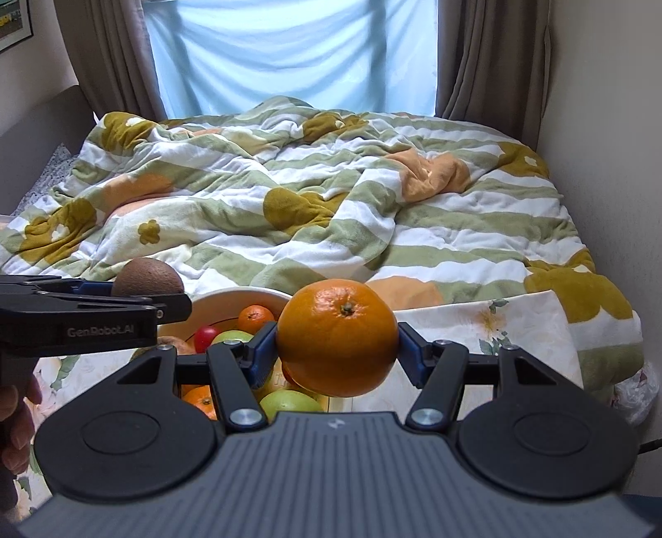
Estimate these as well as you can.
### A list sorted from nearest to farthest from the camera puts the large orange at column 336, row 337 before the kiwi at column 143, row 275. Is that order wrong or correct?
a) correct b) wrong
a

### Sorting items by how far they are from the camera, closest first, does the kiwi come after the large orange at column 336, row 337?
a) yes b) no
a

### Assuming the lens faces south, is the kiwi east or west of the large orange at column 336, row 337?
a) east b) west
a

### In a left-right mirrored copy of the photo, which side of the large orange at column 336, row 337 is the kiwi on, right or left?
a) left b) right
b

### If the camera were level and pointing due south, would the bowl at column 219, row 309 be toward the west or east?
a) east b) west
a

